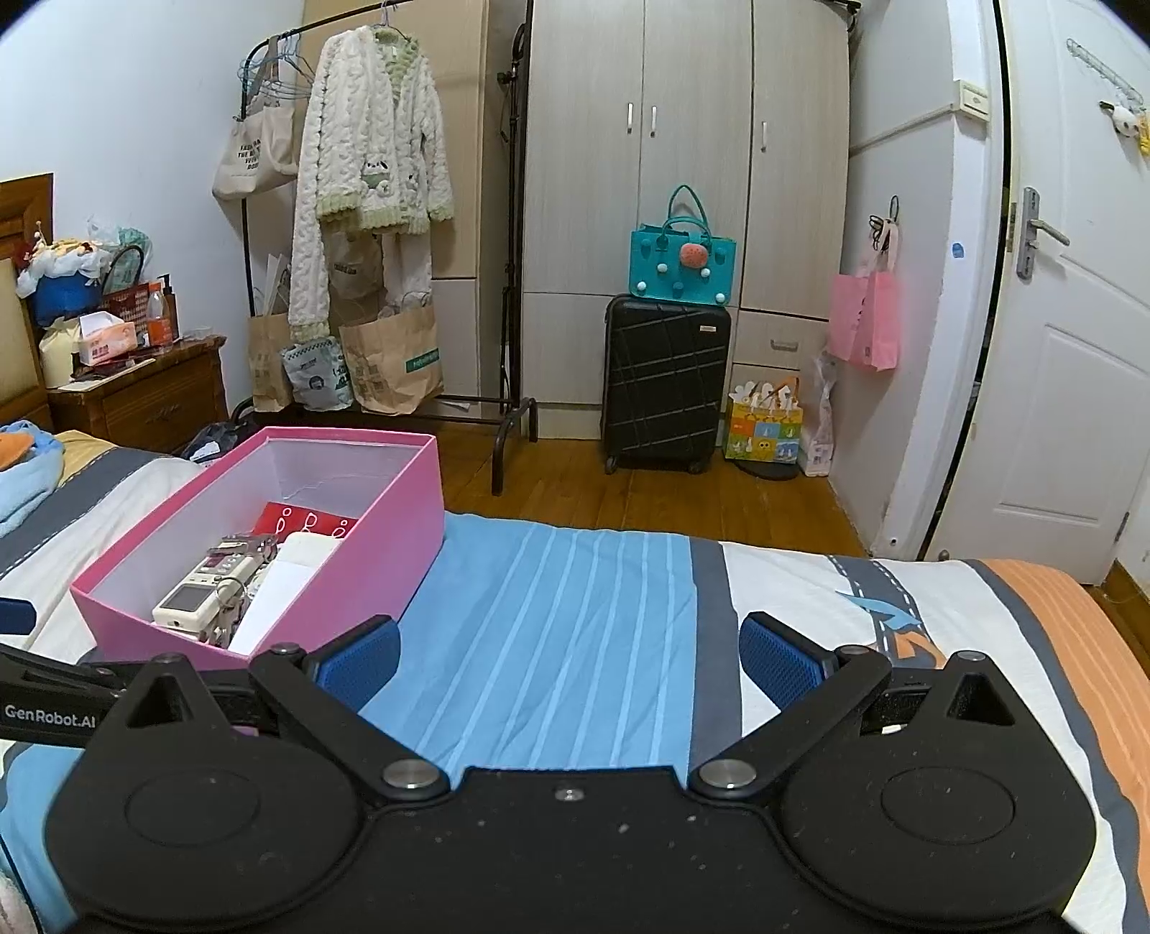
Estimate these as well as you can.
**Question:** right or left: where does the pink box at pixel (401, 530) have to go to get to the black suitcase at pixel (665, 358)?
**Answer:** Right

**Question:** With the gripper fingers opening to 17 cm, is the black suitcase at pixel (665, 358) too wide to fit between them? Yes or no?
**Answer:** Yes

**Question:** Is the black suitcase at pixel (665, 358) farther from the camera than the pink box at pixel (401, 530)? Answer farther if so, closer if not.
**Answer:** Farther

